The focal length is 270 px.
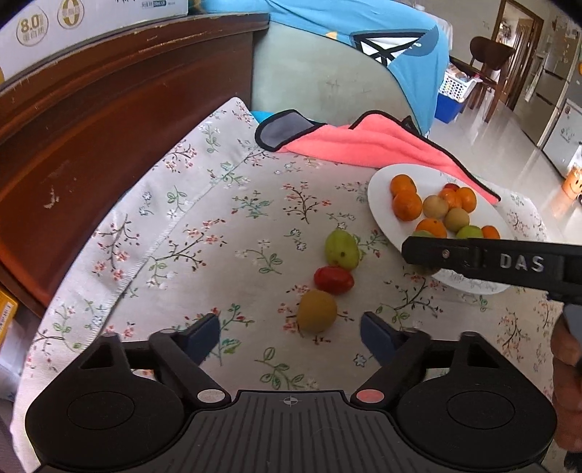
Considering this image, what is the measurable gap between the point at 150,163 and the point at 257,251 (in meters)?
0.153

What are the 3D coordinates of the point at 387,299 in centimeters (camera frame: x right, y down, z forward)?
(7.9, 3.9, 21.3)

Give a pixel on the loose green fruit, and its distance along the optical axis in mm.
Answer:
[341, 248], 215 mm

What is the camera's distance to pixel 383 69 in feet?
1.095

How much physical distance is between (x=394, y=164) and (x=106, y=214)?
0.341m

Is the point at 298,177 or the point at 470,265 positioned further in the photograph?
the point at 298,177

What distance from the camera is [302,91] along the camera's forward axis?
408 mm

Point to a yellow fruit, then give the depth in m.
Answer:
[317, 310], 0.182 m

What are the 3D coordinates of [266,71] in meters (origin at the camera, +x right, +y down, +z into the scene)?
(-0.045, -0.314, 0.396)

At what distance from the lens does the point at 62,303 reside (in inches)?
6.01

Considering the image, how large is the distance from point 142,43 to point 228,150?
0.176m

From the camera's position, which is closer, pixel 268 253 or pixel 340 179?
pixel 268 253

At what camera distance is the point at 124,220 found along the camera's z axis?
210mm

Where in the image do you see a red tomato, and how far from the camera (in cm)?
[333, 279], 20.3 cm

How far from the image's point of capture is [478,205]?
305 mm

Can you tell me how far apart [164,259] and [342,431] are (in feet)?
0.700

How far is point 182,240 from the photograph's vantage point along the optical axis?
23.4 centimetres

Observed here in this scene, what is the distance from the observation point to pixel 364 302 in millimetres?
210

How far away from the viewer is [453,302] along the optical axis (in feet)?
0.702

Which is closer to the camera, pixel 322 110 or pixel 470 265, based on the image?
pixel 470 265
